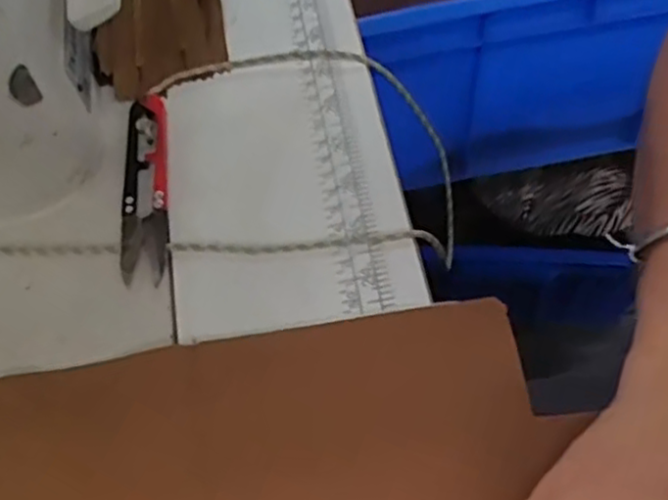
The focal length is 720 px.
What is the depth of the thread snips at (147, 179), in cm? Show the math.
Endpoints: (156, 95), (156, 285)
True span ≈ 9.0 cm
Span in the image = 285 − 95 = 190 px
Distance = focal length × true span ÷ span in the image = 720 × 9.0 ÷ 190 = 34.1 cm
